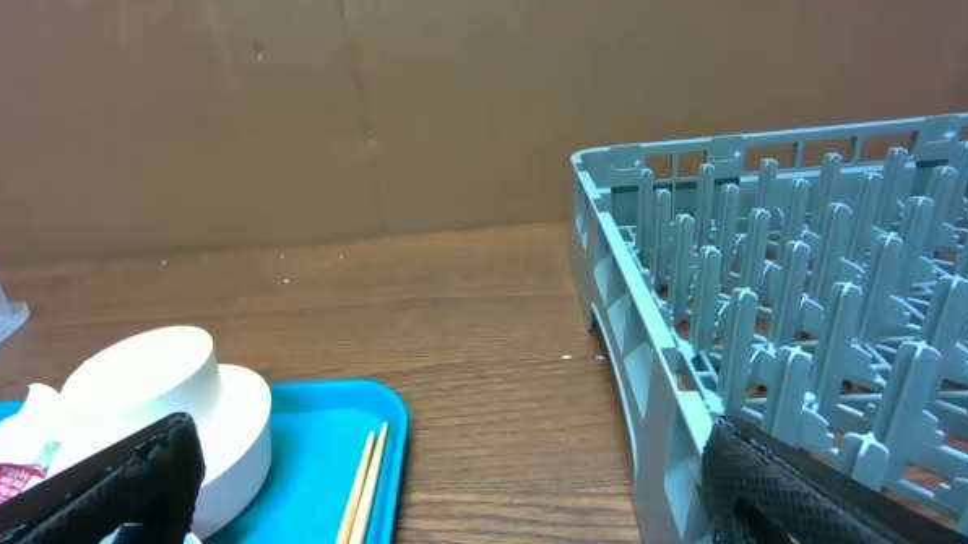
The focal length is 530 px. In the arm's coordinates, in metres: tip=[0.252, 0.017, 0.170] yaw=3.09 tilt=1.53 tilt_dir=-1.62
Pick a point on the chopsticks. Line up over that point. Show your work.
Chopsticks: at (361, 487)
Spot straight below the gripper: below the picture
Offset right in the picture ≈ -0.078 m
Offset up in the picture ≈ 0.147 m
Picture right, in the arm's axes = (cos(yaw), sin(yaw)) = (cos(3.09), sin(3.09)) = (-0.999, 0.052)
Picture up, in the arm's axes = (-sin(yaw), cos(yaw)) = (-0.052, -0.999)
Move = offset right · picture right + offset up · picture up = -0.078 · (-0.999, 0.052) + 0.147 · (-0.052, -0.999) = (0.070, -0.151) m
Goal = tip + move = (0.252, 0.017) + (0.070, -0.151) = (0.322, -0.134) m
Distance to move = √(0.070² + (-0.151)²) = 0.166 m
Lined up before the move (within 0.02 m)? 0.166 ≥ 0.02, so no
